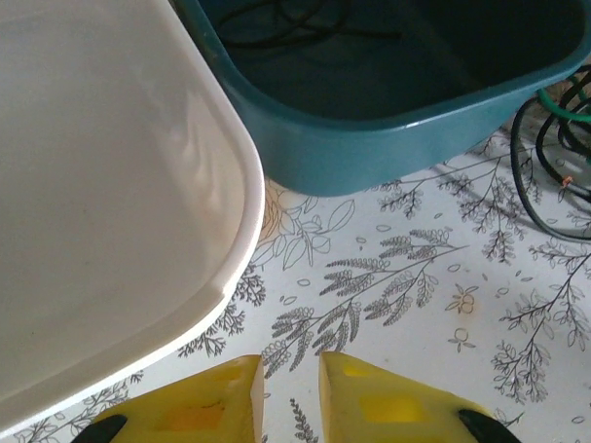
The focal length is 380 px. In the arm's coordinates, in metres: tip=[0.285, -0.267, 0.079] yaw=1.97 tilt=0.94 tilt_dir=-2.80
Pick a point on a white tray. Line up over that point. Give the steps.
White tray: at (86, 214)
Spot straight below the gripper: (281, 396)
Gap right in the image ~ -0.090 m
Gap up in the image ~ 0.077 m
Image right, in the arm's axes = (cos(yaw), sin(yaw)) = (cos(1.97), sin(1.97)) = (-0.389, 0.921)
Image up, in the arm's axes = (-sin(yaw), cos(yaw)) = (-0.921, -0.389)
Move = gap right * image right + gap up * image up = -0.090 * (-0.389, 0.921) + 0.077 * (-0.921, -0.389) = (-0.036, -0.113) m
Target = tip + move = (0.285, -0.267) + (-0.036, -0.113) = (0.249, -0.380) m
Distance to move = sqrt((-0.036)**2 + (-0.113)**2) = 0.119 m
Lined up to begin with (within 0.02 m)? 0.119 >= 0.02, so no
